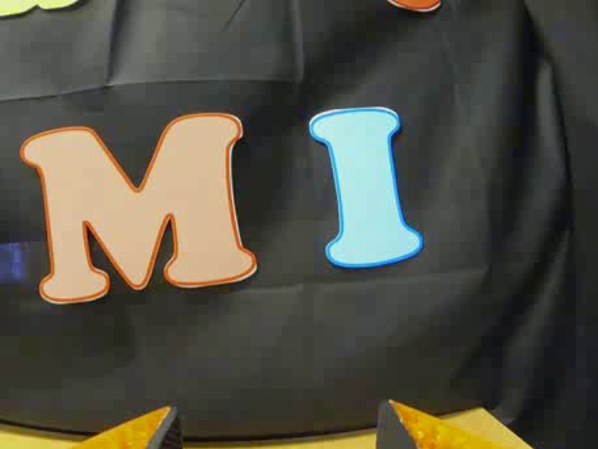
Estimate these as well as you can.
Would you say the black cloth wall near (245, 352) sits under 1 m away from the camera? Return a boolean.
True
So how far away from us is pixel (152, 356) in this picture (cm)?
61.7
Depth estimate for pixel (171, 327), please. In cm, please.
62.2
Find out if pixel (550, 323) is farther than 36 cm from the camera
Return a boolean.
True
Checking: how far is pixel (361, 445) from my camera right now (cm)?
60.2
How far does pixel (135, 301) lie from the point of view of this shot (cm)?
61.6
